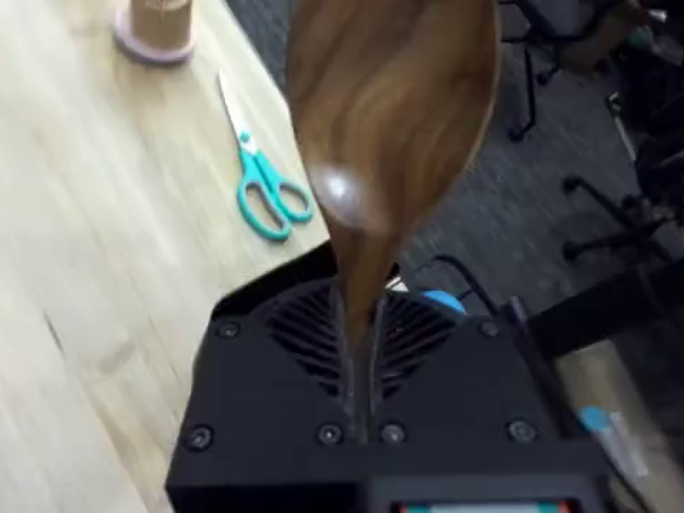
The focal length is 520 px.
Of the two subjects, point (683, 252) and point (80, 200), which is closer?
point (80, 200)

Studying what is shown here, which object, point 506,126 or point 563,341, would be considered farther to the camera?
point 506,126

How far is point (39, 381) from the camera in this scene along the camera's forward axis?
383 millimetres

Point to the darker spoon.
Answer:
[385,106]

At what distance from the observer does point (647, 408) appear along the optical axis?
6.293 feet

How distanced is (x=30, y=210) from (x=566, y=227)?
7.083ft

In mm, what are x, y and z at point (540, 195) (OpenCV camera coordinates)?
(863, -263, 2236)

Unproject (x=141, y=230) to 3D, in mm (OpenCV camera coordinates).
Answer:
(-176, -23, 465)

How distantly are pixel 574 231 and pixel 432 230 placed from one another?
0.777 metres

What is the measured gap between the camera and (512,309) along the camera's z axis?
5.711 ft

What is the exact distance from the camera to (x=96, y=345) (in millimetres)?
409

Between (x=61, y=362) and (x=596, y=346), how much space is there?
179.5 centimetres

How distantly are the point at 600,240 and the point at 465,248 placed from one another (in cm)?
63.7

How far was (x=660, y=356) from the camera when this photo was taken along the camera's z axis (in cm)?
209.0

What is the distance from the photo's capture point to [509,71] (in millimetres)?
2583

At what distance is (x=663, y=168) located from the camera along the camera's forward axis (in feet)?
5.883

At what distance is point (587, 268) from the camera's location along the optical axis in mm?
2148

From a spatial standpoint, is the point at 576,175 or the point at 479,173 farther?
the point at 576,175
